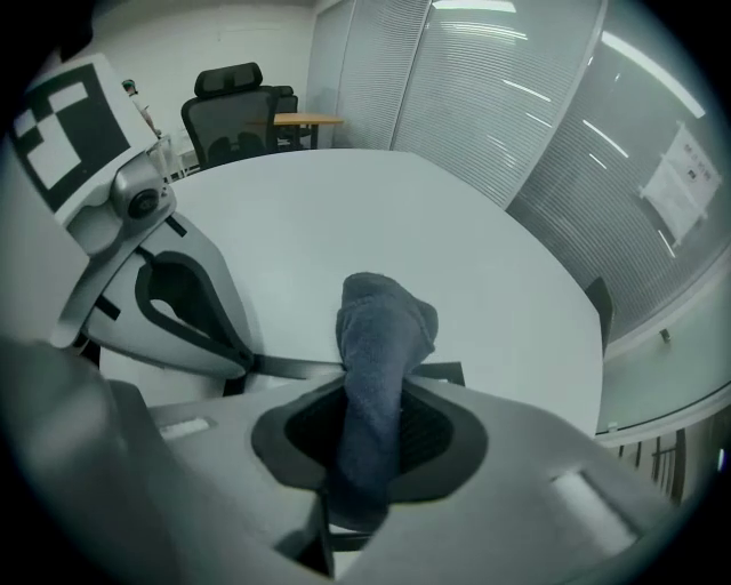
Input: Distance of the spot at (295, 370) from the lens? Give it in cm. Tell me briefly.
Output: The z-distance from the camera to the spot at (295, 370) is 12.9 centimeters.
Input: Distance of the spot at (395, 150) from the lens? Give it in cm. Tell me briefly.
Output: The z-distance from the camera to the spot at (395, 150) is 129.5 centimeters.
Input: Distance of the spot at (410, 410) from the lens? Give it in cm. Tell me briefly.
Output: The z-distance from the camera to the spot at (410, 410) is 7.4 centimeters.
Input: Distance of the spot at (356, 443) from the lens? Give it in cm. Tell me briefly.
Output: The z-distance from the camera to the spot at (356, 443) is 7.2 centimeters.
